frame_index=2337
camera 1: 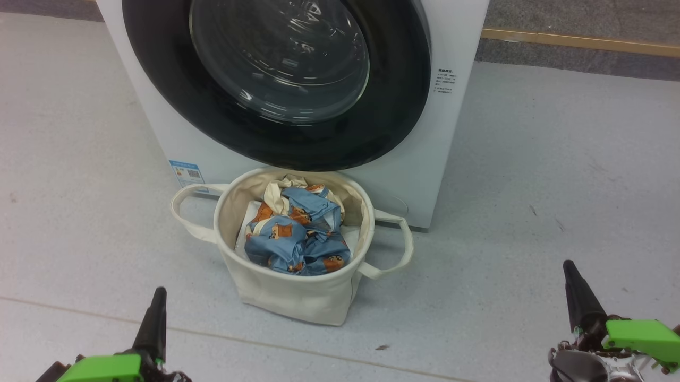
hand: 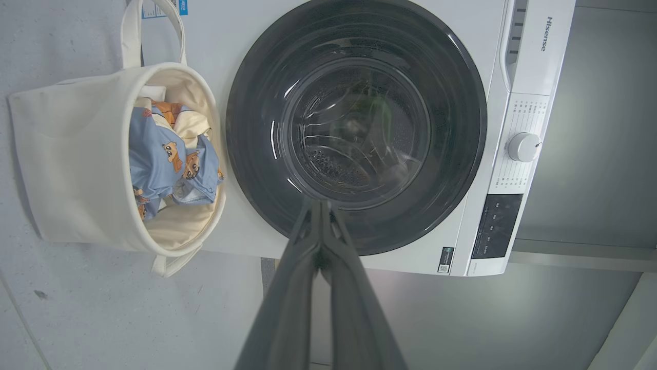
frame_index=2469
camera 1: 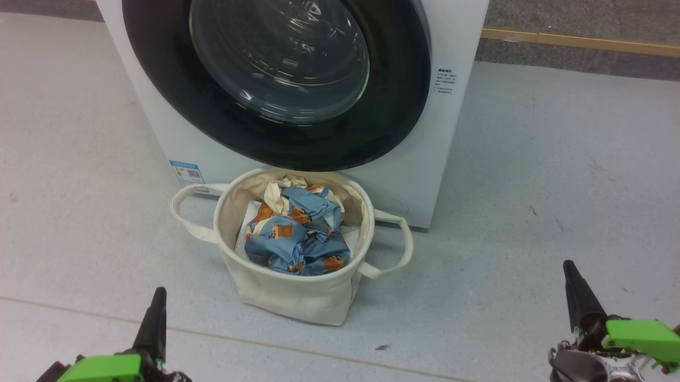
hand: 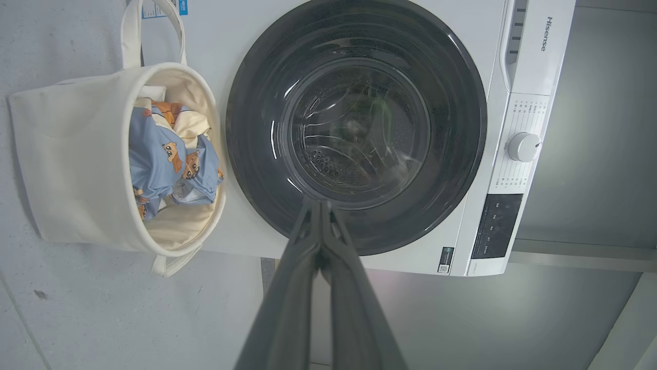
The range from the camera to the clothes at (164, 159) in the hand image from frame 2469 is 0.347 m.
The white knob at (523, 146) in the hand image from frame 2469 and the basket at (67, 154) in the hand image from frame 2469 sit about 0.716 m from each other.
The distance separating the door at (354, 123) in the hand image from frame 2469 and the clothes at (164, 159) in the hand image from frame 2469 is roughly 0.340 m.
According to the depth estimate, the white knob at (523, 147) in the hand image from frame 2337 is 0.454 m from the camera.
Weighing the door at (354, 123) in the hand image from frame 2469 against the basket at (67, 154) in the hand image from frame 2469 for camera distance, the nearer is the basket.
